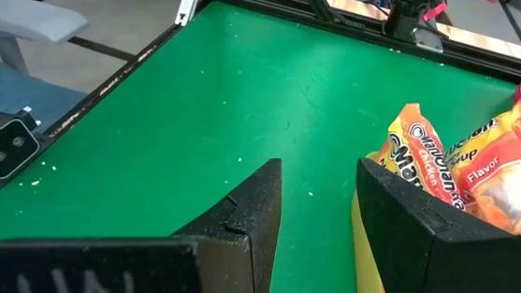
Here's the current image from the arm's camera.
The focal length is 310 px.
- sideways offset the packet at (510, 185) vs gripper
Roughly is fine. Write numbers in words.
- Right: one hundred fifteen millimetres
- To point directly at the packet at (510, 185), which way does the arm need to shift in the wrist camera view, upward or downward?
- Down
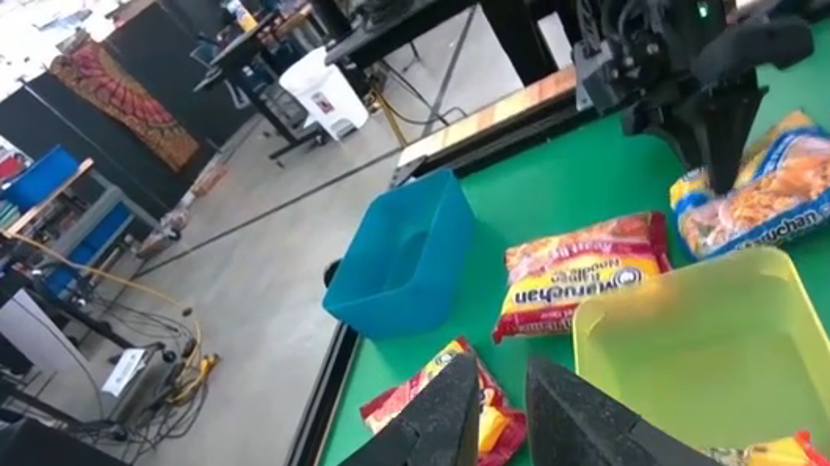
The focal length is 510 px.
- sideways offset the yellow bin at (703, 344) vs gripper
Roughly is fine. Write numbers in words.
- Right: one hundred fifty-five millimetres
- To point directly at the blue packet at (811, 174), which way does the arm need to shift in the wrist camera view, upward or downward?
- Up
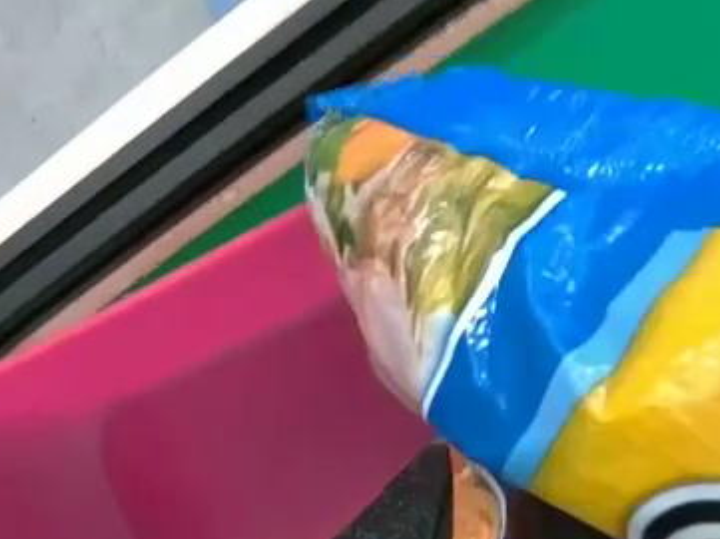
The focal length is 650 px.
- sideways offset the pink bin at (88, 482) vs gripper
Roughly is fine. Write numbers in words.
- Left: one hundred twelve millimetres
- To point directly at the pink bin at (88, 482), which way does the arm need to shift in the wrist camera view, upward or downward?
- Down
